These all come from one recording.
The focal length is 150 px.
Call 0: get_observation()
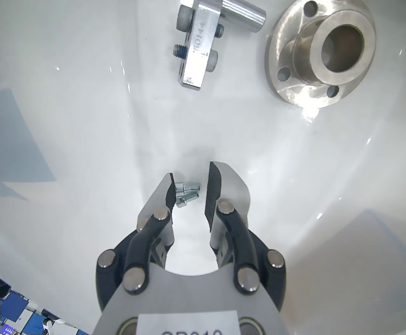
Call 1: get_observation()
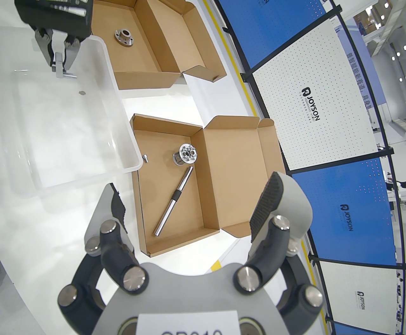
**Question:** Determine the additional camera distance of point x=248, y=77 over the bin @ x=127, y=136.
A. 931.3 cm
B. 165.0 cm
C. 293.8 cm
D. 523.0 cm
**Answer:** B

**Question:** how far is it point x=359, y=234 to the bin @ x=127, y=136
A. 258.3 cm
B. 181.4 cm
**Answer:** A

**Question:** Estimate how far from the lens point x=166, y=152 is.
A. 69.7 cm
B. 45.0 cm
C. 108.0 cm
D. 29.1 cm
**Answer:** B

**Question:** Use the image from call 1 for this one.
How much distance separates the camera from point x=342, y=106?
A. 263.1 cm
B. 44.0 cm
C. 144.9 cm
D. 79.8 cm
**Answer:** C

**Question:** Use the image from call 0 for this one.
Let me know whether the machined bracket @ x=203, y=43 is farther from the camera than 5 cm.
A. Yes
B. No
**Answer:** A

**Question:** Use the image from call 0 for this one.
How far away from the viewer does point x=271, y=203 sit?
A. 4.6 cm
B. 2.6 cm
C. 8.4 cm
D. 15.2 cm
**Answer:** D

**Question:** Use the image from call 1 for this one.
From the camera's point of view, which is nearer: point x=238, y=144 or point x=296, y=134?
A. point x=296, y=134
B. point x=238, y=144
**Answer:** B

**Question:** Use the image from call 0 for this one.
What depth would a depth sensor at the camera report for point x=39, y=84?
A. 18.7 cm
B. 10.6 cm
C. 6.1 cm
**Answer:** B

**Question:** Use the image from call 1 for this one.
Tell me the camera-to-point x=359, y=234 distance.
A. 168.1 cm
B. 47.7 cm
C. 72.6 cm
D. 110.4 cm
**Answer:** A

